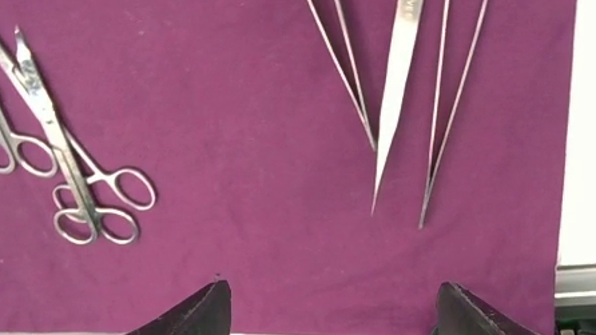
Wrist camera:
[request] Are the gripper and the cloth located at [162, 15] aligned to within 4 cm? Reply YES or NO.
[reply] NO
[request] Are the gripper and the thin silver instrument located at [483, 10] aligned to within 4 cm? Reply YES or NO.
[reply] NO
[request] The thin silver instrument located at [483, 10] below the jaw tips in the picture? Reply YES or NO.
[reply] NO.
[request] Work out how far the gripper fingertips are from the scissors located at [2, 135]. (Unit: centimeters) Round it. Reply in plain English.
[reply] 25 cm.
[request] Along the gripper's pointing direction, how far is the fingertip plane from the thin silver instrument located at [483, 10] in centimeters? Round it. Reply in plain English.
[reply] Looks like 13 cm.
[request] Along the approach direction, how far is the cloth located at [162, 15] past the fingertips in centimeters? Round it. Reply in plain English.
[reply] The cloth located at [162, 15]: 15 cm.
